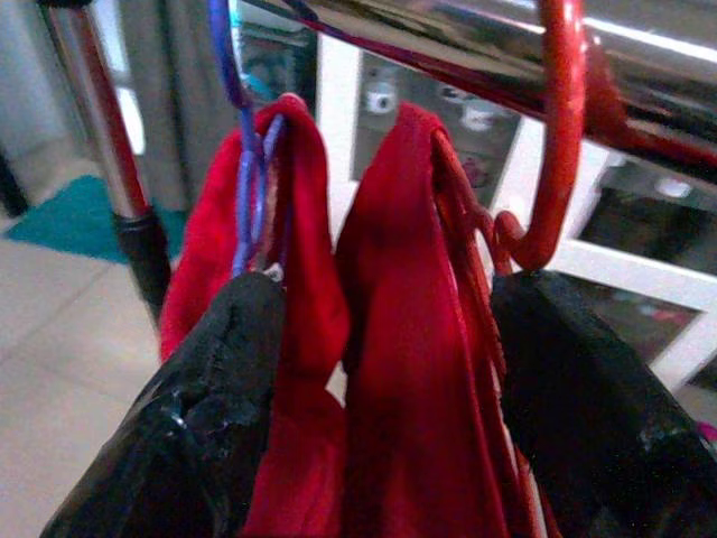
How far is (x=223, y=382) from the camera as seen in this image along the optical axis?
0.07m

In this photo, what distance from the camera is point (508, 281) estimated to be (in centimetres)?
9.2

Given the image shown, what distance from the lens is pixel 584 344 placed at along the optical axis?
70 millimetres

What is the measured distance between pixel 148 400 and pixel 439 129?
0.433 feet

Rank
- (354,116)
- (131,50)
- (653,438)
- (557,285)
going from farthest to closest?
(131,50) → (354,116) → (557,285) → (653,438)

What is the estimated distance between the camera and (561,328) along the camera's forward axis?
7.4 cm

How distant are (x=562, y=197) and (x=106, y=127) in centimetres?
25.8

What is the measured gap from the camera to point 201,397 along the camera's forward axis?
0.204ft

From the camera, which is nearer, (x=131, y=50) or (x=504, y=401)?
(x=504, y=401)

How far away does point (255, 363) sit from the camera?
7.3cm

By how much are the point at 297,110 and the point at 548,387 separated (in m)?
0.13

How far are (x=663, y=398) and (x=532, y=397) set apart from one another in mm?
21

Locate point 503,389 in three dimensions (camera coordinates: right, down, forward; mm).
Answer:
(28, 24, 88)

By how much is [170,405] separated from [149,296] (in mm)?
295

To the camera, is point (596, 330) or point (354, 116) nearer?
point (596, 330)

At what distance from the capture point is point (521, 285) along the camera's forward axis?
8.8 cm

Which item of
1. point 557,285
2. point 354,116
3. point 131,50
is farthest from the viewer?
point 131,50

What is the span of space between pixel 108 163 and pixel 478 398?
0.836 ft

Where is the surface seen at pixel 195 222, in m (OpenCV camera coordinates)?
(-0.061, -0.016, 0.164)

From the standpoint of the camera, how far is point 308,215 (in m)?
0.18

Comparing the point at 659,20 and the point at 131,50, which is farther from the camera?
the point at 131,50

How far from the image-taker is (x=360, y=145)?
750 millimetres

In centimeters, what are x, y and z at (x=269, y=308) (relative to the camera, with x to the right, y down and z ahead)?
(-1.7, 0.8, 8.4)
